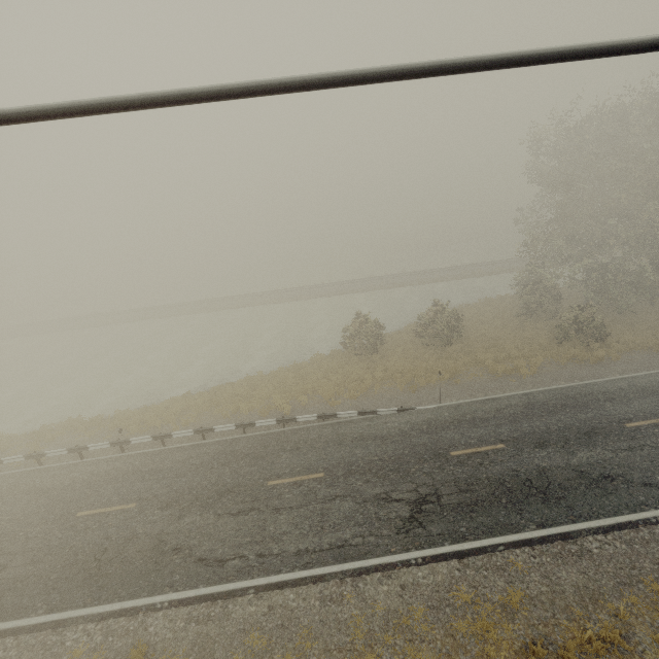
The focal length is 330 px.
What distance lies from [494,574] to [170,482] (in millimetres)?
12163

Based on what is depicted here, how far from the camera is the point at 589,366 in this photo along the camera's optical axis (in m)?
18.8

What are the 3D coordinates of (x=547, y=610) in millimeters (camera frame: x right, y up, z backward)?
(5458, -7032, -8258)

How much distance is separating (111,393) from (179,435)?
485 inches

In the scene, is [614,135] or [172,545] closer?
[172,545]

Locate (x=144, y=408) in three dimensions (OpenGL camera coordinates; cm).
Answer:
(-1134, -483, -2022)

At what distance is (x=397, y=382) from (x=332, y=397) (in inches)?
163

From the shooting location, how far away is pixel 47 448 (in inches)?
699

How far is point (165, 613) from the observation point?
9.25 m

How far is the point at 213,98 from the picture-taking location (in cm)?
176

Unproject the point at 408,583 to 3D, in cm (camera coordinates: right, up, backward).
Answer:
(220, -710, -922)

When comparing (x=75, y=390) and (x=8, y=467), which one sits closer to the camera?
(x=8, y=467)

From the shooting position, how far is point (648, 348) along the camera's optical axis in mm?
19859

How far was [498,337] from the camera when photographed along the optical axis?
2317cm

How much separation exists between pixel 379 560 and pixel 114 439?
50.5 ft

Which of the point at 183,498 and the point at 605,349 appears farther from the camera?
the point at 605,349

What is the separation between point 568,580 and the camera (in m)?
8.81

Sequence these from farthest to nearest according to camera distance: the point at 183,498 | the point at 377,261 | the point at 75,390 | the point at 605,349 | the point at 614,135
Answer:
the point at 377,261
the point at 75,390
the point at 614,135
the point at 605,349
the point at 183,498

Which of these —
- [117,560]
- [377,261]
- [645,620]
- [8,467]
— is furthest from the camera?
[377,261]

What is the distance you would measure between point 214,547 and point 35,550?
6532 mm
